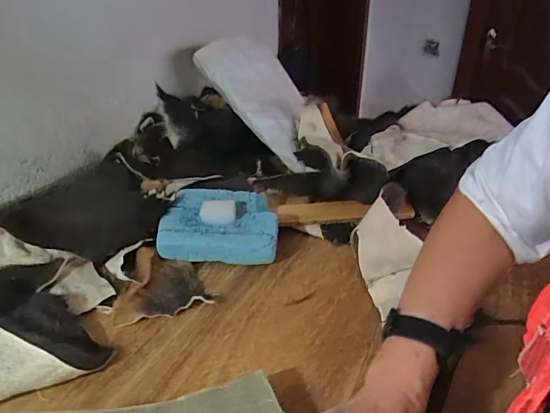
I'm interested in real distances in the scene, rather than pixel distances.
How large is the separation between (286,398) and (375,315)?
16.2 cm

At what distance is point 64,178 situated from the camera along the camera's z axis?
0.715m

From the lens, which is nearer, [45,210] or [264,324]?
[264,324]

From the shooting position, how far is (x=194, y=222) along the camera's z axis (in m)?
0.649

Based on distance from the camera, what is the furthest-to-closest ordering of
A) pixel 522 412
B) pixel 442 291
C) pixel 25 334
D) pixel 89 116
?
pixel 89 116
pixel 25 334
pixel 442 291
pixel 522 412

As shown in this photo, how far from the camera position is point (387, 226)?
0.648 m

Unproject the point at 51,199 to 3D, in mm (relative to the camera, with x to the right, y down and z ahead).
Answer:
(-338, -10, 664)

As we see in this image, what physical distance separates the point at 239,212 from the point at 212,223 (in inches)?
1.91

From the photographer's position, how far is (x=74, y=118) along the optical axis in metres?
0.757

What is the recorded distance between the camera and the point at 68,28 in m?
0.681

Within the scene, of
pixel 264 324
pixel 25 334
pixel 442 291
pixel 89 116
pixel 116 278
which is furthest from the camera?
pixel 89 116

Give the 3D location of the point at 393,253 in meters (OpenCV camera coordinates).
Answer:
(0.172, 0.068, 0.620)

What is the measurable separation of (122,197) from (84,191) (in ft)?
0.191

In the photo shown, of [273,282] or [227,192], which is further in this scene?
[227,192]

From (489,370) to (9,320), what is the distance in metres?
0.522

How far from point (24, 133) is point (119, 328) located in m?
0.336

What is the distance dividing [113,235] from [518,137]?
0.551 m

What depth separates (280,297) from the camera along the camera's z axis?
1.903 feet

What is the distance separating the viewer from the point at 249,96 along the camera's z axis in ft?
2.773

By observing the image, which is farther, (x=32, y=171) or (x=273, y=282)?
(x=32, y=171)

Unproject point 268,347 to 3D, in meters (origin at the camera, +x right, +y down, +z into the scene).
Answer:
(-0.008, 0.163, 0.500)

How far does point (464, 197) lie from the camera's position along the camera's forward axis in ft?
1.394

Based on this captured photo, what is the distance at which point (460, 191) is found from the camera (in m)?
0.429
